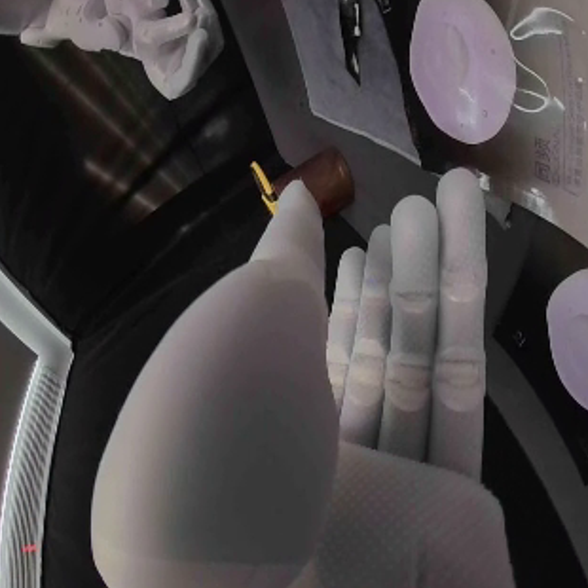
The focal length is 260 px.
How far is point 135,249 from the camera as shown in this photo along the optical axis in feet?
4.596

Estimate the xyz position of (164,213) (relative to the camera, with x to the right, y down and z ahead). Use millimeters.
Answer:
(-760, -390, 1373)

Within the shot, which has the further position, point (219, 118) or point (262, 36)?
point (219, 118)

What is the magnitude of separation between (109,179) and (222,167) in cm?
63.3

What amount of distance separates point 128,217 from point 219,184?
557 mm

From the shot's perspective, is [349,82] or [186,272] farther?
[186,272]

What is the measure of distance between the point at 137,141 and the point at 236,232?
26.10 inches

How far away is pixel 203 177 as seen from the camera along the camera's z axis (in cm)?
134.6

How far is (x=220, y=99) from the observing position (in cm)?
112.1

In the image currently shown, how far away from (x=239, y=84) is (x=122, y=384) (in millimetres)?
1317

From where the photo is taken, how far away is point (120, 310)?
55.66 inches

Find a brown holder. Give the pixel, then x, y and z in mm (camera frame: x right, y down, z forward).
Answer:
(323, 173), at (43, -140, 358)

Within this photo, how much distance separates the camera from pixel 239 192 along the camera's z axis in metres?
1.418

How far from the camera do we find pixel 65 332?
1365 mm

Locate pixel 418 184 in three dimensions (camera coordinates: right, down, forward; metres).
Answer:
(0.121, -0.086, 0.227)

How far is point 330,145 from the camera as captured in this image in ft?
1.275

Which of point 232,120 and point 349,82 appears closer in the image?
point 349,82

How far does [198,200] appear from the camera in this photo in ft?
4.619
